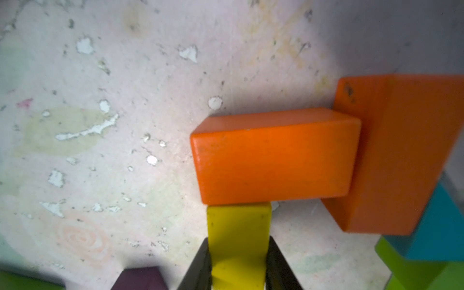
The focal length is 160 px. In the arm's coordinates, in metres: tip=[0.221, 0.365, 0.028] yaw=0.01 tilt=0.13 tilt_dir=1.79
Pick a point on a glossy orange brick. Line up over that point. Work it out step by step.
Glossy orange brick: at (273, 155)
Going straight down, the gripper lands at: (233, 241)
Offset right in the image ~ 0.015 m
Offset up in the image ~ 0.057 m
Image right, in the arm's axes = (cos(yaw), sin(yaw)) = (cos(0.01), sin(0.01)) = (1.000, 0.010)
Image up, in the arm's axes = (-sin(yaw), cos(yaw)) = (-0.010, 1.000)
Move = offset right * image right + offset up * image up = 0.015 * (1.000, 0.010) + 0.057 * (-0.010, 1.000) = (0.014, 0.057) m
New position = tip + move = (0.221, 0.365) + (0.014, 0.057) = (0.235, 0.422) m
Distance to move = sqrt(0.014**2 + 0.057**2) = 0.059 m
Lined up to begin with (within 0.02 m)? 0.059 >= 0.02, so no
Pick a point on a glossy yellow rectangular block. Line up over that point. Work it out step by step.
Glossy yellow rectangular block: at (238, 224)
Going straight down, the gripper lands at: (233, 241)
Offset right in the image ~ 0.002 m
Offset up in the image ~ 0.026 m
Image right, in the arm's axes = (cos(yaw), sin(yaw)) = (cos(0.01), sin(0.01)) = (1.000, 0.010)
Image up, in the arm's axes = (-sin(yaw), cos(yaw)) = (-0.010, 1.000)
Move = offset right * image right + offset up * image up = 0.002 * (1.000, 0.010) + 0.026 * (-0.010, 1.000) = (0.002, 0.026) m
New position = tip + move = (0.221, 0.365) + (0.002, 0.026) = (0.223, 0.391) m
Distance to move = sqrt(0.002**2 + 0.026**2) = 0.026 m
Lined up to begin with (within 0.02 m)? 0.026 >= 0.02, so no
